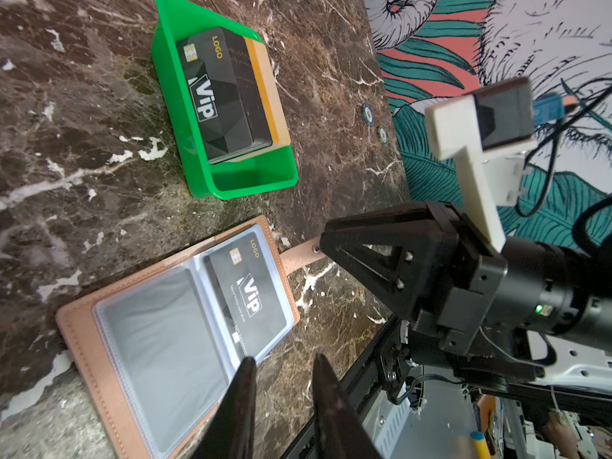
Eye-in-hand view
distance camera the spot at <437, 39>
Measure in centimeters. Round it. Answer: 59 cm
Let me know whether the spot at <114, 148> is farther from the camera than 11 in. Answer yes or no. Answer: No
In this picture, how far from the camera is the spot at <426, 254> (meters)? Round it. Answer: 0.17 m
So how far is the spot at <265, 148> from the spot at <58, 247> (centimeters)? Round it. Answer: 15 cm
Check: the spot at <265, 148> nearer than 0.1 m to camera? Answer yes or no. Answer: No
